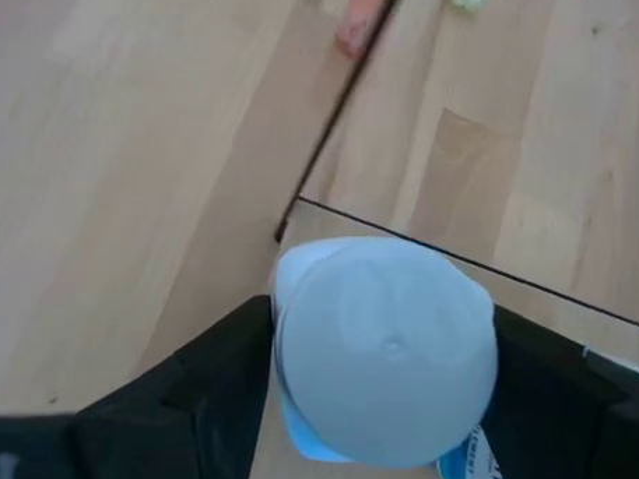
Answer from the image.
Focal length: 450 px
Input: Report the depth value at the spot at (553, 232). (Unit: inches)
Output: 9.1 in
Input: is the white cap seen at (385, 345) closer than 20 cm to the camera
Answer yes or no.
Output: Yes
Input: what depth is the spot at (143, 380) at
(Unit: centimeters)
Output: 6.5 cm
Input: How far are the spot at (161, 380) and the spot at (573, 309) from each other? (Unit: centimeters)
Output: 16.5 cm
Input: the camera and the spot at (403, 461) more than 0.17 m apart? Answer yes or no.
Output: No
